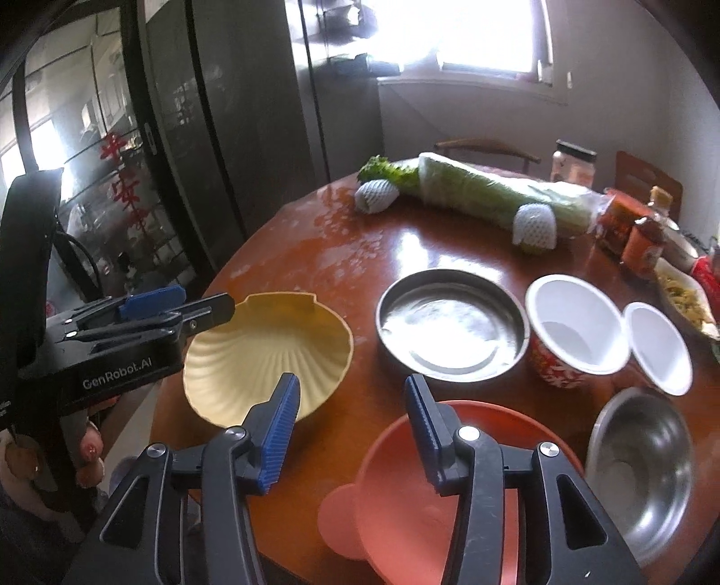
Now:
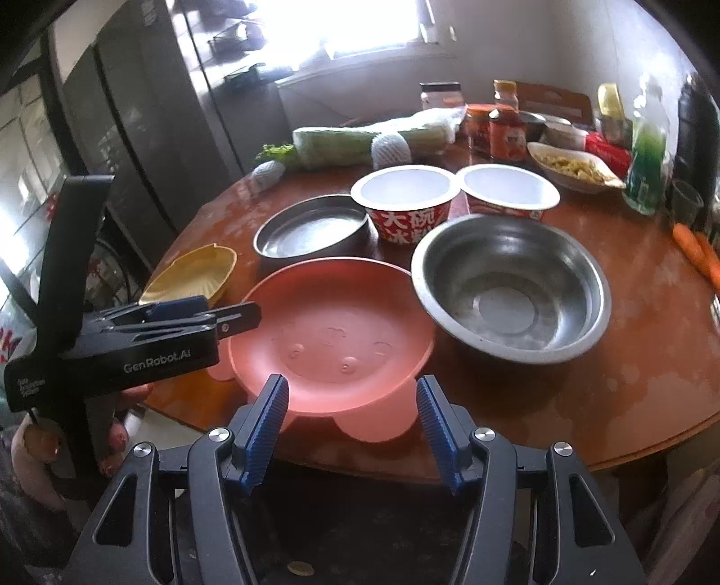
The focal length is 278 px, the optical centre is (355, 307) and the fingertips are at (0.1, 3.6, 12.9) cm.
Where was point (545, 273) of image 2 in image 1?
[658, 468]
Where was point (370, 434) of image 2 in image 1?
out of view
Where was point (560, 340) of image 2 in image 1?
[639, 535]
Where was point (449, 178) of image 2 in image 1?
[618, 321]
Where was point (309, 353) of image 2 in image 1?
[447, 523]
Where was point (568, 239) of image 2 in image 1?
[690, 451]
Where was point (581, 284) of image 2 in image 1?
[674, 495]
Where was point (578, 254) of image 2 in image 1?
[687, 472]
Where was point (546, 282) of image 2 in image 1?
[654, 474]
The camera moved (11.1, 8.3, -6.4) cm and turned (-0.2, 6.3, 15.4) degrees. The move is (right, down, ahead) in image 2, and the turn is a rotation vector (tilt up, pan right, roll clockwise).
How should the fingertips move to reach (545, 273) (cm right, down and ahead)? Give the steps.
Match in image 1: (658, 468)
Lens distortion: too large to triangulate
Estimated depth ~ 18.9 cm
Right of the camera ~ 15.6 cm
Down from the camera ~ -2.8 cm
Offset = (right, down, depth) - fingertips = (15.6, -2.8, 18.9) - (0.1, 3.6, 12.9) = (15.5, -6.4, 6.0) cm
Between the fingers? no
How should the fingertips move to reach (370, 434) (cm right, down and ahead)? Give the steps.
Match in image 1: out of view, so can't triangulate
Estimated depth ~ 13.0 cm
Right of the camera ~ 0.7 cm
Down from the camera ~ 6.4 cm
Offset = (right, down, depth) - fingertips = (0.7, 6.4, 13.0) - (0.1, 3.6, 12.9) = (0.6, 2.8, 0.1) cm
Between the fingers? no
